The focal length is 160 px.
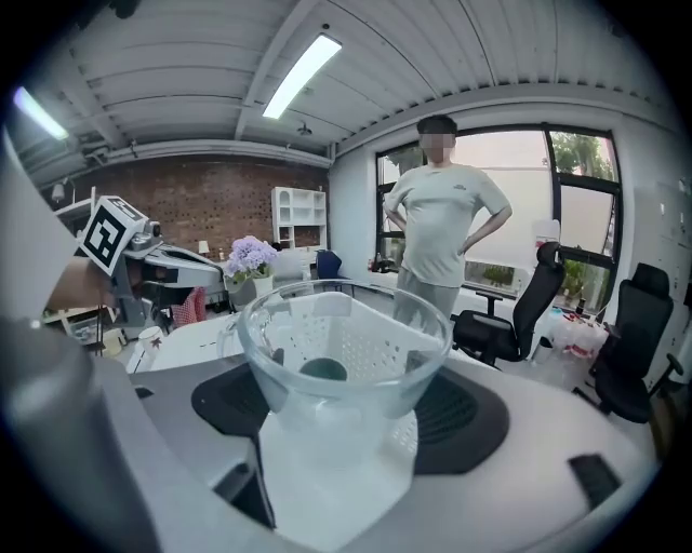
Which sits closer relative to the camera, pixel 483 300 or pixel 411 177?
pixel 411 177

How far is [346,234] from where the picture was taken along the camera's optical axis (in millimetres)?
3223

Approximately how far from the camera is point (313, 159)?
2643mm

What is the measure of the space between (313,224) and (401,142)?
2142 millimetres

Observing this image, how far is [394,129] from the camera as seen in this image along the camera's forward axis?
1.911 meters

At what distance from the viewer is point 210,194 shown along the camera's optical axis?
2.015m

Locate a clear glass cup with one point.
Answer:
[343,334]

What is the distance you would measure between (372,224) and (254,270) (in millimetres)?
2716

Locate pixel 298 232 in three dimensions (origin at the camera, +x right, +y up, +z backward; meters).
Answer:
(-0.938, 0.825, -3.135)

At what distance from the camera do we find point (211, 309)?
7.424 ft

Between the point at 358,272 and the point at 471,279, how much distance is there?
1.958m

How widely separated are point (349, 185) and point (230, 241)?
2.383 metres

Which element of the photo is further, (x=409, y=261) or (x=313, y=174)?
(x=313, y=174)

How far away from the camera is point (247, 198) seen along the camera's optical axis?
2412 mm

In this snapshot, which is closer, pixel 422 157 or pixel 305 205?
pixel 422 157

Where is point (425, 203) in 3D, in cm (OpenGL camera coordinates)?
(40.8, 36.2, -75.2)

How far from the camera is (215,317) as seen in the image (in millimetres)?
2085

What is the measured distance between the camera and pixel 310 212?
2.975 metres
